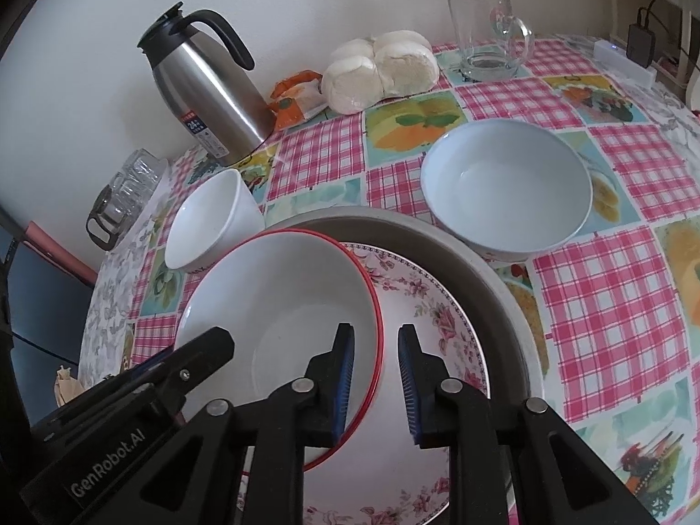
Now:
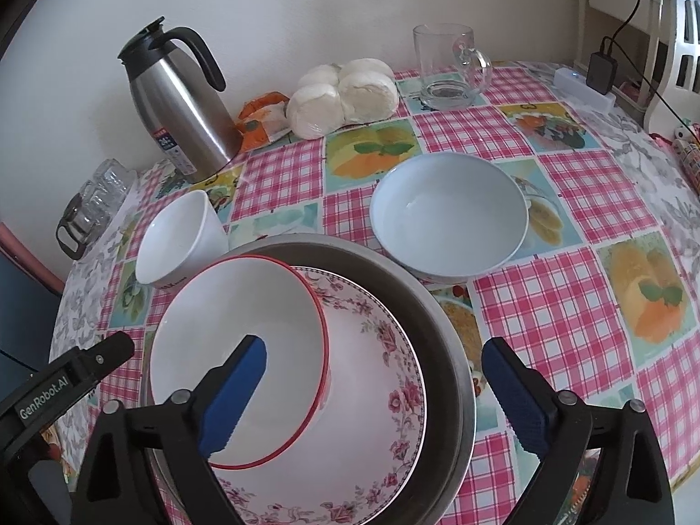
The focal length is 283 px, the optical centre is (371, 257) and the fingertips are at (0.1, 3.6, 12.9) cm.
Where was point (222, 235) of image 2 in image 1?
[257, 214]
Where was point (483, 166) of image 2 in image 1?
[540, 133]
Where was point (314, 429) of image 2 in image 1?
[367, 425]
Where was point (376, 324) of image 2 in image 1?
[432, 307]
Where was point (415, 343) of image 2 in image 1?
[477, 328]
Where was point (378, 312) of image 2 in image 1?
[435, 293]
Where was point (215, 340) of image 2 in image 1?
[249, 326]
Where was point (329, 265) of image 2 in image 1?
[377, 240]
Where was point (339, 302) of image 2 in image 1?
[389, 282]
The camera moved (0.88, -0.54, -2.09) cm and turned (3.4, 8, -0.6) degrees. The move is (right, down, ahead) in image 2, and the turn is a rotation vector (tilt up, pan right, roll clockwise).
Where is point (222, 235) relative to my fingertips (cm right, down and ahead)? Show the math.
Same point in image 1: (257, 214)
Lens distortion: too large to triangulate
Estimated depth ≈ 26.5 cm
Right of the camera ≈ -15.6 cm
Down from the camera ≈ -2.4 cm
From the fingertips = (right, down, depth) − fingertips = (-15.6, -2.4, 26.5) − (0.1, 3.6, 12.9) = (-15.7, -6.0, 13.6) cm
Between the fingers? no
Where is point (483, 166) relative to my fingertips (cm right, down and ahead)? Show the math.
Same point in image 1: (540, 133)
Lens distortion: too large to triangulate
Estimated depth ≈ 20.7 cm
Right of the camera ≈ 9.1 cm
Down from the camera ≈ -7.4 cm
From the fingertips = (right, down, depth) − fingertips = (9.1, -7.4, 20.7) − (0.1, 3.6, 12.9) = (9.0, -11.0, 7.8) cm
Between the fingers? no
